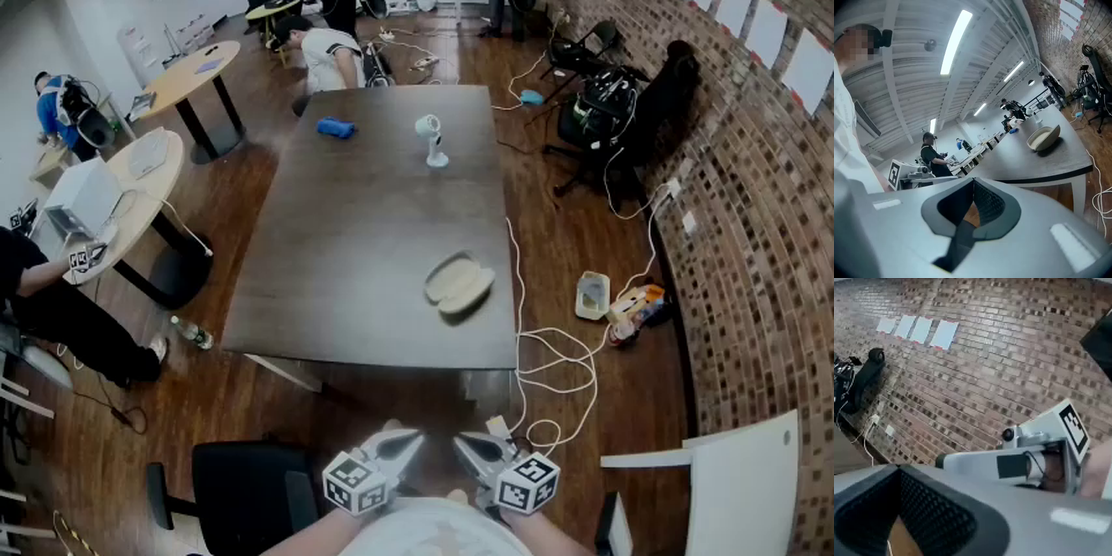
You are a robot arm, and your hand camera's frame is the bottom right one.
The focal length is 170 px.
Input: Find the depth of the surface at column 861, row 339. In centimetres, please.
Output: ~183.8 centimetres
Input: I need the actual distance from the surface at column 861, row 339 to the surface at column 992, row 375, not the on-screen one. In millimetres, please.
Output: ~1805 millimetres
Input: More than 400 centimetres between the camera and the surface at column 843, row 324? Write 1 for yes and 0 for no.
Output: 0
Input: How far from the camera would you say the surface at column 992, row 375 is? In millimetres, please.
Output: ~1408 millimetres
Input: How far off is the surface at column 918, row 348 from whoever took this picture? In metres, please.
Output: ~1.595 metres
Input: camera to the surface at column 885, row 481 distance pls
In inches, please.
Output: ~3.5 inches
